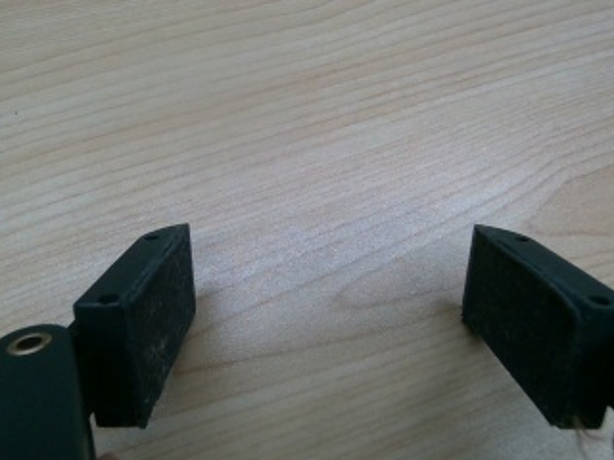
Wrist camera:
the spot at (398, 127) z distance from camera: 153 mm
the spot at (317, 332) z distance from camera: 124 mm
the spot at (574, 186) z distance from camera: 149 mm
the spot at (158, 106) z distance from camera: 153 mm
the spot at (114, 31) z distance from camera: 162 mm
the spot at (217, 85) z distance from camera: 156 mm
